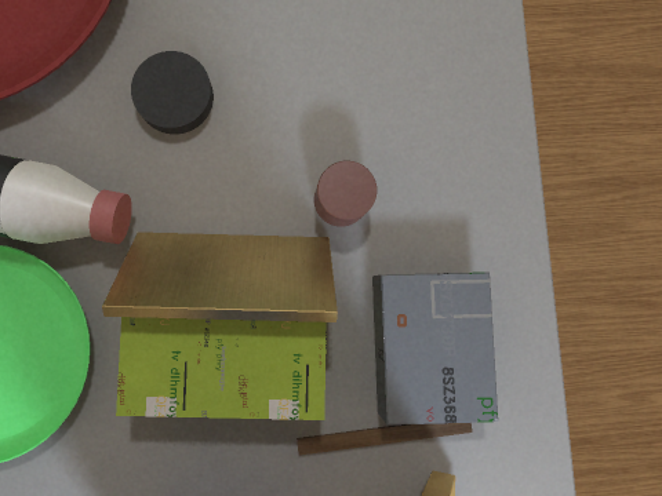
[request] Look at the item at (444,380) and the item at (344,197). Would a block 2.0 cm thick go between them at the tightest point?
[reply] yes
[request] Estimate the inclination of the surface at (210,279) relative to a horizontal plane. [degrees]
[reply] 51 deg
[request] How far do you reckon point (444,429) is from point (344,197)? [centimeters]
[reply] 15.4 cm
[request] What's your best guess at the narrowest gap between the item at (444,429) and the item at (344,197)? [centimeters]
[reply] 12.6 cm
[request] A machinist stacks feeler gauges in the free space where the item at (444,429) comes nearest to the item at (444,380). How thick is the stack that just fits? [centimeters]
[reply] 0.3 cm
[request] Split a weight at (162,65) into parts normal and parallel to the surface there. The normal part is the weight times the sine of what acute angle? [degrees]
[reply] 90 deg
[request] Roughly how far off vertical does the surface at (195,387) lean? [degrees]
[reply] 90 deg
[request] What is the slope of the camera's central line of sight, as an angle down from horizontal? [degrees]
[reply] 83 deg
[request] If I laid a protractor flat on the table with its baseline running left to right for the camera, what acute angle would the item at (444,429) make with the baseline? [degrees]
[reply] 7 deg
